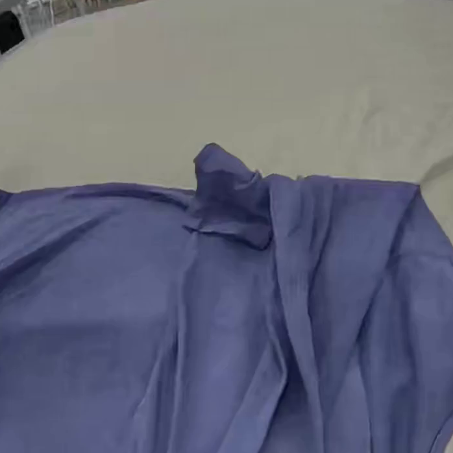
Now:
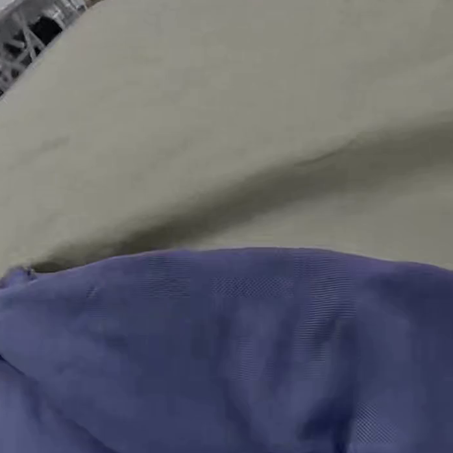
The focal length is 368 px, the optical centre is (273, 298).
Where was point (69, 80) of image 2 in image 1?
[0, 129]
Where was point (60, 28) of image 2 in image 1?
[21, 33]
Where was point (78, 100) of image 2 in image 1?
[2, 163]
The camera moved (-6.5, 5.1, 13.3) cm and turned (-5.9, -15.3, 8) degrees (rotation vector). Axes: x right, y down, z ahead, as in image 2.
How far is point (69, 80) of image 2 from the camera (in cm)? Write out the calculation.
Match in image 1: (0, 129)
Lens distortion: too large to triangulate
Depth by eye ≈ 48.7 cm
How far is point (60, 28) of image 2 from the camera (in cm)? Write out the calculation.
Match in image 1: (21, 33)
Lens distortion: too large to triangulate
Depth by eye ≈ 210.7 cm
